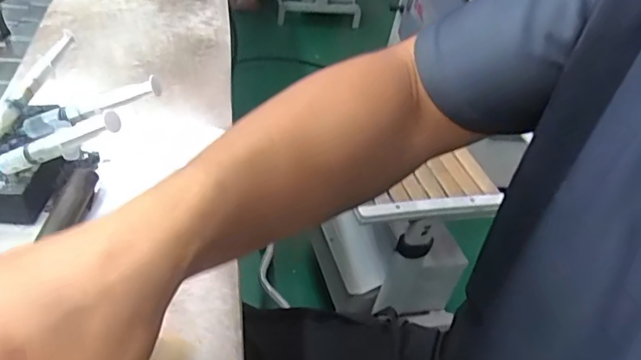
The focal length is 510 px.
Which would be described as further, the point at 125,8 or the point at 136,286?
the point at 125,8

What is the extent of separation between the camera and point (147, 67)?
603 mm

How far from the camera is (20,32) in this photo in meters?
0.756

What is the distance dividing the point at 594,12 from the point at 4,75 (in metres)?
0.662

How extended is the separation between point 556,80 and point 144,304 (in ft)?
0.792

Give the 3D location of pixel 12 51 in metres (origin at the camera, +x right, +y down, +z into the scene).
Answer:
(-0.468, -0.195, 0.730)

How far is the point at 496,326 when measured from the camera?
0.334 metres

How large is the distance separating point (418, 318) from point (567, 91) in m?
0.958

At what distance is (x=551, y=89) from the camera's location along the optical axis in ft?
1.001

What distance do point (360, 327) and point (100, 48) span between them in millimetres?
451

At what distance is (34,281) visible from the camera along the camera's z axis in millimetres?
173

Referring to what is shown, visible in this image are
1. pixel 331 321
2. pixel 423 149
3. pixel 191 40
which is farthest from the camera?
pixel 191 40

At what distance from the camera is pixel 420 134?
0.358 meters

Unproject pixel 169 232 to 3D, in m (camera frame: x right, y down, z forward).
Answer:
(-0.065, 0.022, 0.207)

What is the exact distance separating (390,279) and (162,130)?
662 mm

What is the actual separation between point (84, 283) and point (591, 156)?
0.789 feet

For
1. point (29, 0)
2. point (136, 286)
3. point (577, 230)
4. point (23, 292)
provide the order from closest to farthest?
point (23, 292) → point (136, 286) → point (577, 230) → point (29, 0)

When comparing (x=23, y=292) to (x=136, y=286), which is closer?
(x=23, y=292)

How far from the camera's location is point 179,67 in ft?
2.050

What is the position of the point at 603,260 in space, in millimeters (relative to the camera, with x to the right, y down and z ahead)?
(125, 38, 254)

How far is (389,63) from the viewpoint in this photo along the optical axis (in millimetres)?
336

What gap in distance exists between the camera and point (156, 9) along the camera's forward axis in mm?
740
